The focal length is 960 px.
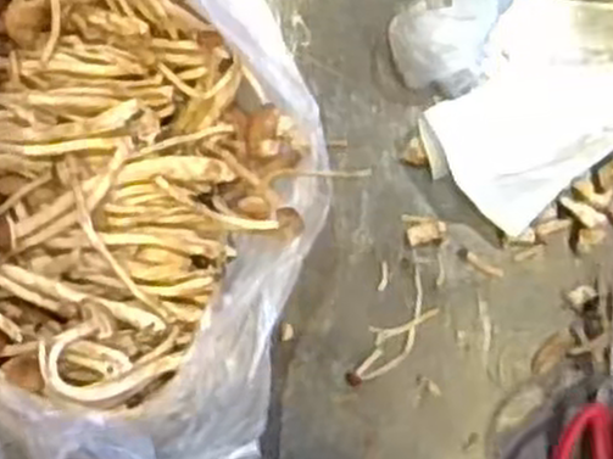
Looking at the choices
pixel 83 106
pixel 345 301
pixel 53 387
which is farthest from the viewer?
pixel 345 301

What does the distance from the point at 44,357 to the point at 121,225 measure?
0.093m

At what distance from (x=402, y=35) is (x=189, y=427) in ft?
0.851

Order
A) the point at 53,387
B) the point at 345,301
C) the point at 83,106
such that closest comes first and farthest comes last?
1. the point at 53,387
2. the point at 83,106
3. the point at 345,301

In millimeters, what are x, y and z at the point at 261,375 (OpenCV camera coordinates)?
(-24, 76, 502)

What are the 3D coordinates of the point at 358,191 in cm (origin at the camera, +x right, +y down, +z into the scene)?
(2.9, -2.3, 61.5)

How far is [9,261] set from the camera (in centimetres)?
52.3

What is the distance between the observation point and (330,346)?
1.993 ft

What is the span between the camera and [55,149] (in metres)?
0.536

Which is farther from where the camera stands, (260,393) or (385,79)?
(385,79)

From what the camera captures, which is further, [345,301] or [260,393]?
[345,301]

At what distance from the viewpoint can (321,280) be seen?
0.610 meters

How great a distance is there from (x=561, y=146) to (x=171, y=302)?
0.244 meters

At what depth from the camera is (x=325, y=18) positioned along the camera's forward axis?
0.622 m

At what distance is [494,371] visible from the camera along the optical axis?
0.616m

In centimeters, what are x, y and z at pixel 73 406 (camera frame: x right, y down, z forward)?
(-12.0, 9.2, 48.6)

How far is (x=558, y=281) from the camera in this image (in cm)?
62.2

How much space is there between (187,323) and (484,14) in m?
0.241

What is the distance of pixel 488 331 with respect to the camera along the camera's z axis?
618mm

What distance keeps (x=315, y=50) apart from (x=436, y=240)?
139 millimetres

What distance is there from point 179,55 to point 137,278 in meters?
0.133

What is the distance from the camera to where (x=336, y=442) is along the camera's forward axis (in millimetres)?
600

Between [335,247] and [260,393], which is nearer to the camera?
[260,393]
